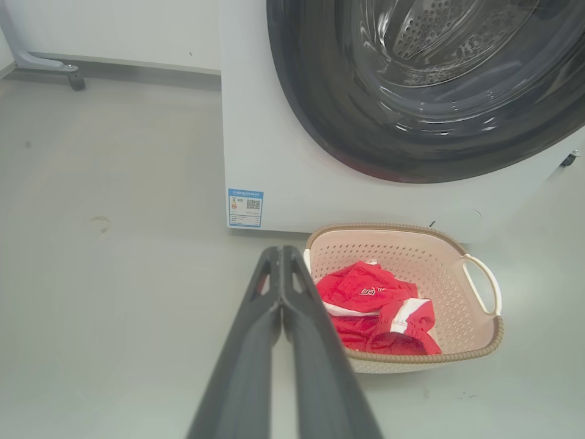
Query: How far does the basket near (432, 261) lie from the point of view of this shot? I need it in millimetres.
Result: 588
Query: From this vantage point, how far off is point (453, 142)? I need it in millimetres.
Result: 443
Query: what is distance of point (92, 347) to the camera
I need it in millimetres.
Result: 481
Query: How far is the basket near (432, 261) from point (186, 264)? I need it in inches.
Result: 19.7
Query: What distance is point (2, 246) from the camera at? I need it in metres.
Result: 0.584
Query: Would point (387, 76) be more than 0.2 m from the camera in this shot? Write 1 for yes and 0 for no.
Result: 1
